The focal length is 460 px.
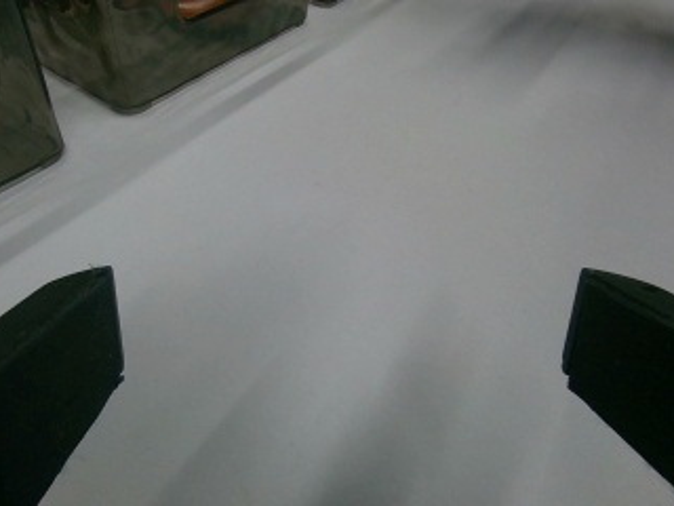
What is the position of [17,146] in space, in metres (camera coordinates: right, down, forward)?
(-0.118, -0.040, 0.159)

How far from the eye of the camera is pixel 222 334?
14.2 centimetres

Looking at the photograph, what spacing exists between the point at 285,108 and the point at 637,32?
0.30 m

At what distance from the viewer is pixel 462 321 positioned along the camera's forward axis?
0.16m

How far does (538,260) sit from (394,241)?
0.06 m

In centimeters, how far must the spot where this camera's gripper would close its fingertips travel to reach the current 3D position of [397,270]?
6.2

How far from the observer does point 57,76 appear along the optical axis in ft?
0.70

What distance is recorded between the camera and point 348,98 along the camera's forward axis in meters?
0.24

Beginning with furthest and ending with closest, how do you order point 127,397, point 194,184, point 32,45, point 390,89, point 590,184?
point 390,89 > point 590,184 > point 194,184 > point 32,45 > point 127,397

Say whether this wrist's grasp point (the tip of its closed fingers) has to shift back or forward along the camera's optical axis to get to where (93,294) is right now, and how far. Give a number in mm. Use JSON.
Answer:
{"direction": "back", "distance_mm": 39}

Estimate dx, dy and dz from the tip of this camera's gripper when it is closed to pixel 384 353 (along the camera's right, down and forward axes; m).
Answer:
(0.014, 0.026, 0.036)

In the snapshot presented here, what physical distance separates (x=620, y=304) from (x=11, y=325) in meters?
0.09

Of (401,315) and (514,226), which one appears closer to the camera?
(401,315)

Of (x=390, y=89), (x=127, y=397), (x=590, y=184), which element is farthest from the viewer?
(x=390, y=89)

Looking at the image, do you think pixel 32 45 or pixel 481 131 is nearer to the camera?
pixel 32 45

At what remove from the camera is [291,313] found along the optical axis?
152 mm

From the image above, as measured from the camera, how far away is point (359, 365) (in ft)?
0.47

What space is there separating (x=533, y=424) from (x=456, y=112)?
16.7cm

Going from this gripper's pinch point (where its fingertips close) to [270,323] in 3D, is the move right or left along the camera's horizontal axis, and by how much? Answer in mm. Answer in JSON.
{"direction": "left", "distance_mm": 23}

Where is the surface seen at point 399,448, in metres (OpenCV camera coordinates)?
(0.017, 0.055, 0.130)

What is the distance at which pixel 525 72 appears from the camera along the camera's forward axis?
29.4 cm

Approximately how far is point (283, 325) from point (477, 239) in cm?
8.9

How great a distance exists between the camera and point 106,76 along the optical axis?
7.52 inches

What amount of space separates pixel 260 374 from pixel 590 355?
0.09 metres

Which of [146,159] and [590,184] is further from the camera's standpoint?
[590,184]

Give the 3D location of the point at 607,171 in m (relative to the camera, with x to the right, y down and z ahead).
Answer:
(0.134, -0.040, 0.237)

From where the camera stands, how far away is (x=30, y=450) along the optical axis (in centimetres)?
6.0
